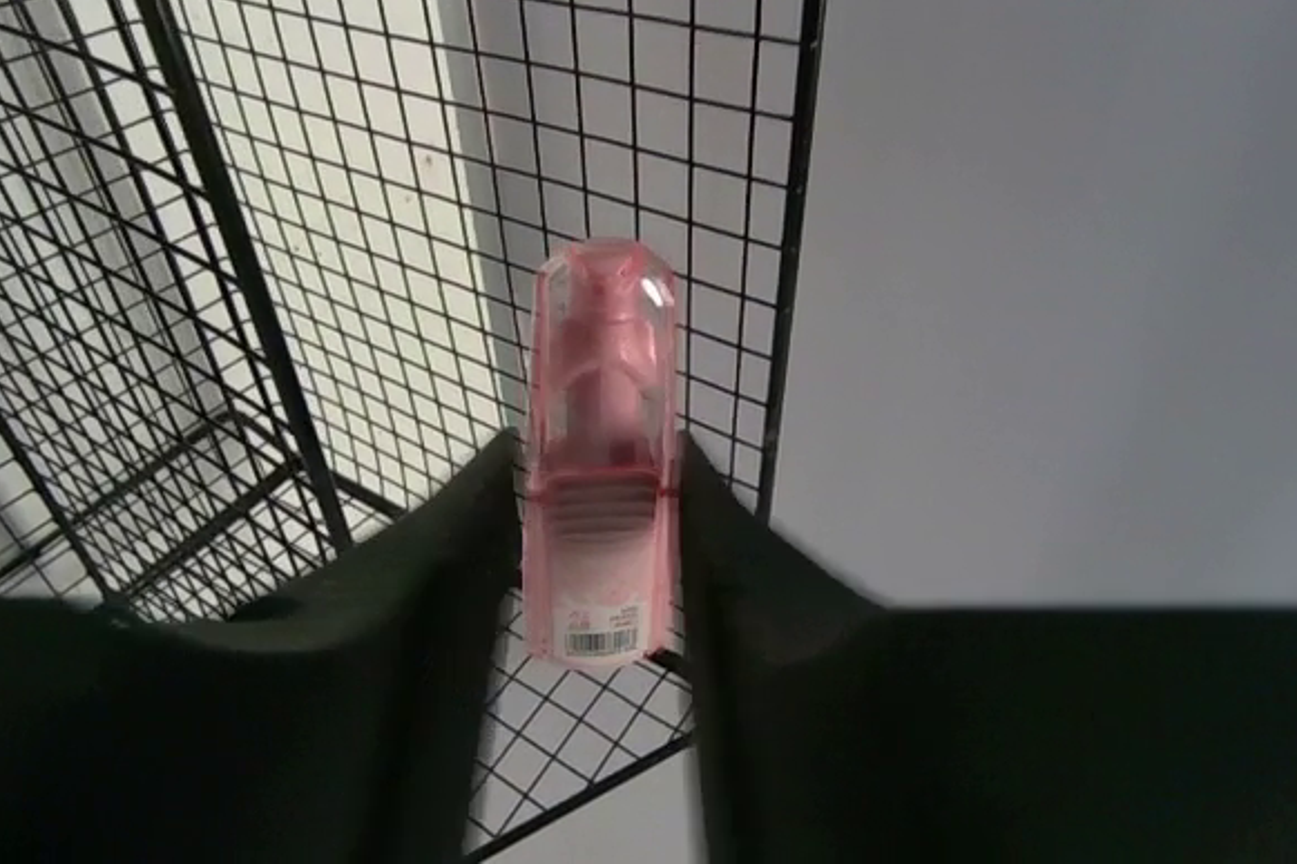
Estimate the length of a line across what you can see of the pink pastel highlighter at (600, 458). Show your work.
Real size ~ 7.3 cm
Opposite edges: (599, 668), (603, 240)
Apparent size = sqrt((603 - 599)**2 + (668 - 240)**2) = 428 px
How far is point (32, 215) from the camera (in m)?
0.270
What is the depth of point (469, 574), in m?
0.091
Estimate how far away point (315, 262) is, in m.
0.369
